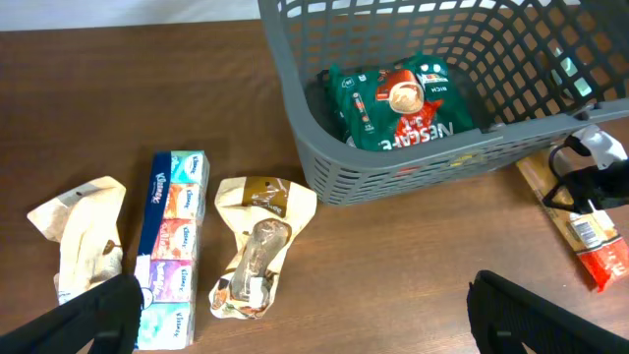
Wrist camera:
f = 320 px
If you push the beige snack packet at (265,206) sideways from its left side, as seen from the camera, does it move away from the gripper or toward the gripper? toward the gripper
Is the gripper's right side, from the camera's view, the side facing the tissue multipack? no
